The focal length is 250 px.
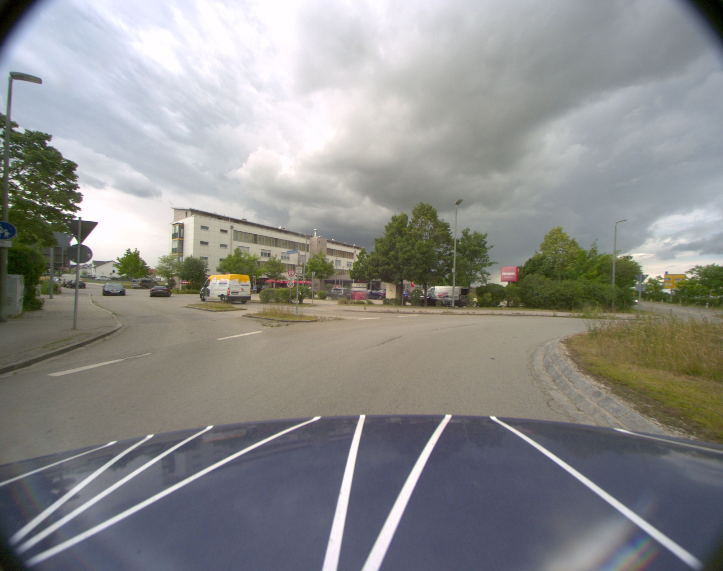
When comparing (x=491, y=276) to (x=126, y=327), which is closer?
(x=126, y=327)

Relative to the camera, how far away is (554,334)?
32.9 feet

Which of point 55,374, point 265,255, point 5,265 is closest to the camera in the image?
point 55,374

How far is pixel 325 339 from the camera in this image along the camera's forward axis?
7.99m

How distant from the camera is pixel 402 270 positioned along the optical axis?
1989 centimetres

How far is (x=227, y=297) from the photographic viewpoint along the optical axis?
20333mm

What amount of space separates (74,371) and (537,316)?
2160cm

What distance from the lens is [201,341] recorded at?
24.5ft

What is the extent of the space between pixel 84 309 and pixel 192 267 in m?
24.6

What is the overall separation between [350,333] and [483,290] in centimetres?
1881

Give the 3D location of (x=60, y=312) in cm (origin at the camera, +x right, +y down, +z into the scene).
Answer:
(-1487, 121, 1248)

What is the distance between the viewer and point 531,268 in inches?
1042

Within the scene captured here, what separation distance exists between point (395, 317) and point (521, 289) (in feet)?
49.4

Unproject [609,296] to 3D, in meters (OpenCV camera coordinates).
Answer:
(20.91, 0.68, 21.54)

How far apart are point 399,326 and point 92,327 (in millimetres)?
11705

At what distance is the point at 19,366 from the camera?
15.7ft

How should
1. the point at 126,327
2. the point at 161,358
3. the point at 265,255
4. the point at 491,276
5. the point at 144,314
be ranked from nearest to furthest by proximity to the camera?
1. the point at 161,358
2. the point at 126,327
3. the point at 144,314
4. the point at 491,276
5. the point at 265,255

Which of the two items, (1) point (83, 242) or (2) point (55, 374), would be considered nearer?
(2) point (55, 374)

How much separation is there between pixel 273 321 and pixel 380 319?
18.2 ft

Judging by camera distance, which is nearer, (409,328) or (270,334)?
(270,334)

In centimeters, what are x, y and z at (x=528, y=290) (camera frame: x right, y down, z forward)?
(1445, 19, 2216)

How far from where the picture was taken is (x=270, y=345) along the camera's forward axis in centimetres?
709

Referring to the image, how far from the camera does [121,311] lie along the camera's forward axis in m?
14.7
